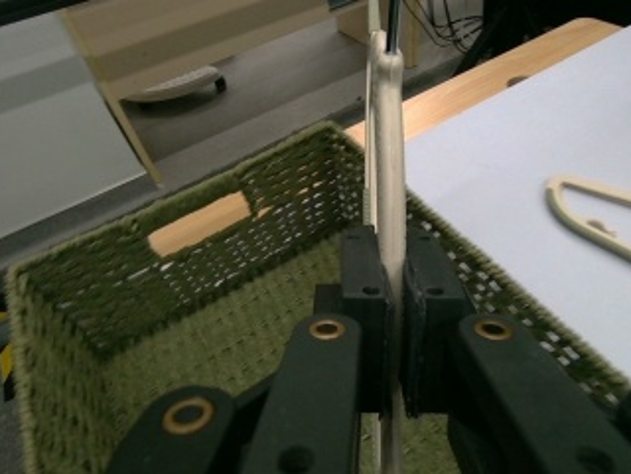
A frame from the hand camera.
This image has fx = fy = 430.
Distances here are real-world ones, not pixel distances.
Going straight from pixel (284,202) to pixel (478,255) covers 7.3 inches.
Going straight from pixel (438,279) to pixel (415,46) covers 74.5 inches.
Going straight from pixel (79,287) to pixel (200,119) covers 61.0 inches.
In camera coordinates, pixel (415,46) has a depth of 69.0 inches.
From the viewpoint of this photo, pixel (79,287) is 12.8 inches away.
